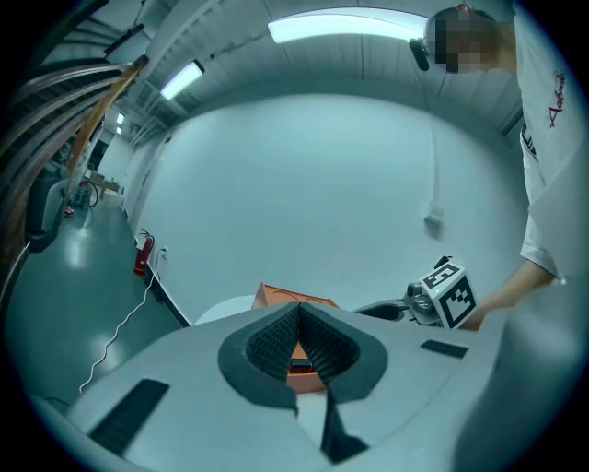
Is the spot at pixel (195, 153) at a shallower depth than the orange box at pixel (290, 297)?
No
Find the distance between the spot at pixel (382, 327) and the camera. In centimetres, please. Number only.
6.1
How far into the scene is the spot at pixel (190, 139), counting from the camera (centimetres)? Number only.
135.2
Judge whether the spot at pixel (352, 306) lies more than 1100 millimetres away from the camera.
No
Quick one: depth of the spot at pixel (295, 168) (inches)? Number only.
30.5
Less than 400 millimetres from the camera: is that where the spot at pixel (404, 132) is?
No
